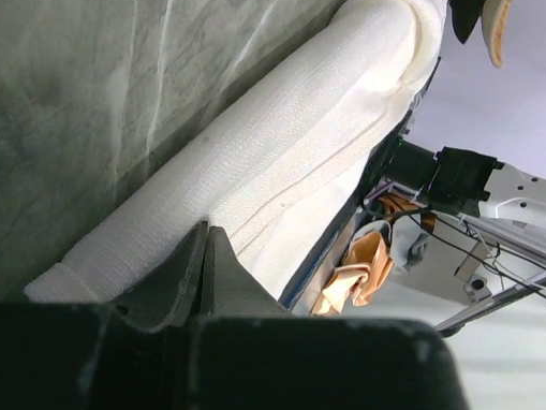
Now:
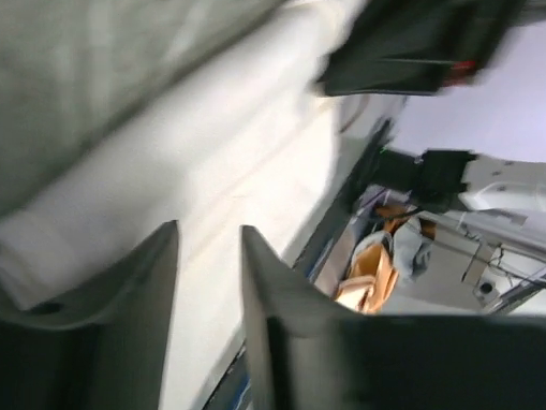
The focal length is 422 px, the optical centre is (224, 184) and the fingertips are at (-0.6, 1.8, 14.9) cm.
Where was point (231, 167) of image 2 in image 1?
[283, 177]
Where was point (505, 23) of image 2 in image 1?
out of view
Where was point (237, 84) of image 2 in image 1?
[310, 88]
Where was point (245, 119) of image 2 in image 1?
[311, 124]
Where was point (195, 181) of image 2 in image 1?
[244, 196]
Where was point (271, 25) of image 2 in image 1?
[344, 21]
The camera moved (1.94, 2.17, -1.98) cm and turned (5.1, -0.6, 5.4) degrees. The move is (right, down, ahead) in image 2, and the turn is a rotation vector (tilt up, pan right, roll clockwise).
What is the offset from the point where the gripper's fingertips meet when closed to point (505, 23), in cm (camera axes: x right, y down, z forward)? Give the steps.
Match in image 1: out of view, so can't triangulate
Depth by eye ~ 23.0 cm
Right of the camera ~ 15.6 cm
Down from the camera ~ -8.9 cm
Offset = (right, down, depth) - fingertips = (15.6, -8.9, 23.0) - (-0.6, 1.8, 14.9) = (16.2, -10.7, 8.1) cm
Is that point where the fingertips would close? no
